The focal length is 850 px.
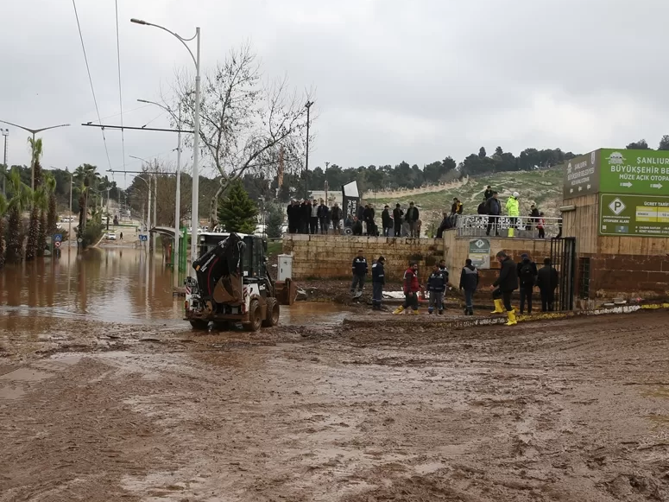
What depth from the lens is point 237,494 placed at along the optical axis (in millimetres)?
6320

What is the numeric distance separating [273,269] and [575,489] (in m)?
29.7

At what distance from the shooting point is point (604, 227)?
74.3 ft

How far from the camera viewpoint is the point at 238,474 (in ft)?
22.6

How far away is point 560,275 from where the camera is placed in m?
25.2

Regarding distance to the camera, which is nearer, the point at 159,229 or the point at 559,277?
the point at 559,277

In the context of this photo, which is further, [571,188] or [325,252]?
[325,252]

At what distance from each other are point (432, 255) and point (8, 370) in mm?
27057

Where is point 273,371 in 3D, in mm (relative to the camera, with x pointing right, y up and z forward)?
(-908, -1794, 12632)

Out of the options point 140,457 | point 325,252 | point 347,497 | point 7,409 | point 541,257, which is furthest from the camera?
point 325,252

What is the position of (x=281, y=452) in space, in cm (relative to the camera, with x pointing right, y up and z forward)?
(-48, -182, 768)

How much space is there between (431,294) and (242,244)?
803 cm

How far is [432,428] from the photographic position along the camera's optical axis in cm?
876

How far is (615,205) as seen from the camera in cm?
2248

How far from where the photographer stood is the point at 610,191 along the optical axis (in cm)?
2247

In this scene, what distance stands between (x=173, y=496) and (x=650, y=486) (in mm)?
3673

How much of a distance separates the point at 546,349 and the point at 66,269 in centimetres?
3664

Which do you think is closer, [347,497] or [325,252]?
[347,497]

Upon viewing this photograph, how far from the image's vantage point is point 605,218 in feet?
74.1

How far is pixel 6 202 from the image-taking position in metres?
48.3

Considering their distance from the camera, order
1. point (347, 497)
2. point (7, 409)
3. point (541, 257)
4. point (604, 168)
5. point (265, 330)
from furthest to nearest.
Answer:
point (541, 257) → point (604, 168) → point (265, 330) → point (7, 409) → point (347, 497)

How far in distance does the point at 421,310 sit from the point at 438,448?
1770 centimetres

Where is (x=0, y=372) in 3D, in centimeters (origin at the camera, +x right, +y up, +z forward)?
(-472, -172, 1211)
